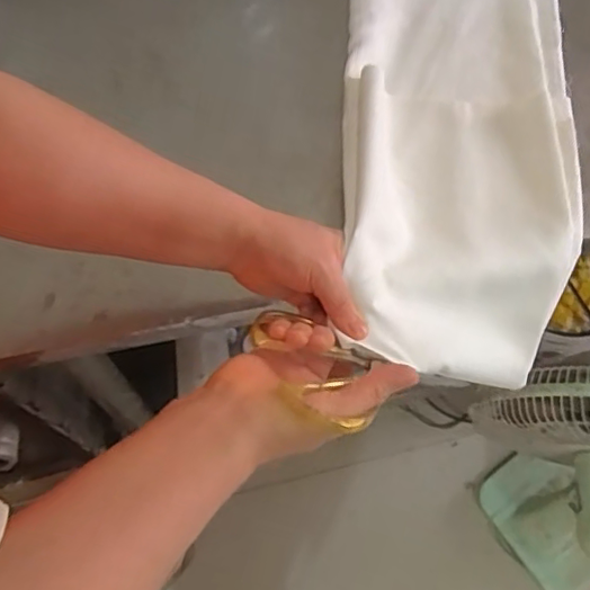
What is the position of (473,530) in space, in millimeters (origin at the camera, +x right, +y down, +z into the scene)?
(335, 433, 1190)

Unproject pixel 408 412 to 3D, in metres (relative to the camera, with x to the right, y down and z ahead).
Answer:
(0.234, 0.235, 1.297)

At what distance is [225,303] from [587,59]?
0.501 metres

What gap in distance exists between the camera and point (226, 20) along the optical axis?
2.456 ft

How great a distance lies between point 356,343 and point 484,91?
344 millimetres

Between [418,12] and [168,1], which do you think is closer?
[418,12]

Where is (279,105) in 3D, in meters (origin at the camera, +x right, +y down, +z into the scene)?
(-0.015, -0.199, 0.647)

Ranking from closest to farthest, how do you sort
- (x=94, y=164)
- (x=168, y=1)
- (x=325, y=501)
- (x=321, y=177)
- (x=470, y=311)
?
(x=94, y=164), (x=470, y=311), (x=321, y=177), (x=168, y=1), (x=325, y=501)

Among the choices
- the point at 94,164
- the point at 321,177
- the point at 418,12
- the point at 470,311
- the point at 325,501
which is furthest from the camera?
the point at 325,501

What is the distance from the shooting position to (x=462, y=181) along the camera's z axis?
0.589 metres

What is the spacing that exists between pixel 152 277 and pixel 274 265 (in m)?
0.165

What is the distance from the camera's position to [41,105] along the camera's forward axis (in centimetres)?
40.5

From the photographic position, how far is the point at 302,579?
116.1 cm

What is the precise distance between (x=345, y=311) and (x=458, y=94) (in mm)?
313

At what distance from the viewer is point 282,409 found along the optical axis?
40.3cm

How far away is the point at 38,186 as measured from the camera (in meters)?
0.407

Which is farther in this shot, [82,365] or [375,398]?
[82,365]

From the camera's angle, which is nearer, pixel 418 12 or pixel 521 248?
pixel 521 248

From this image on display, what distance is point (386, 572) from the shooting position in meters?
1.173

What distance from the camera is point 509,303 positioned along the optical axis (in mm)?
553

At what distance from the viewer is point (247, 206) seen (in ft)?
1.529

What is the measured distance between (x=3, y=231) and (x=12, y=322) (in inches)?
5.64

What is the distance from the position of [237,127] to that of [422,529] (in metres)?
0.870
